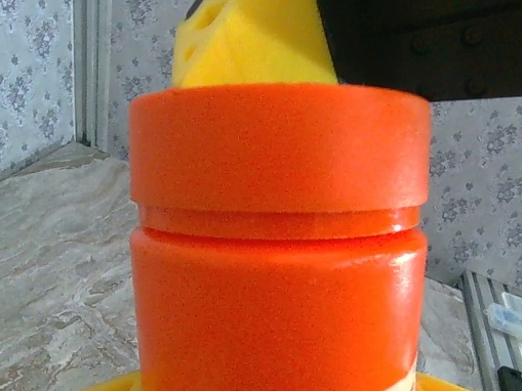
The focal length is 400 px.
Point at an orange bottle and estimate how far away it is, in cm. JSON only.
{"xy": [279, 248], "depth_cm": 5.1}
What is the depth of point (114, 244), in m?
0.53
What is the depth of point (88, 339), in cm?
41.3
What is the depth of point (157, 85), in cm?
67.1
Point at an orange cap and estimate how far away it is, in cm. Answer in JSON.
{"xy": [236, 161], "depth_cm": 4.9}
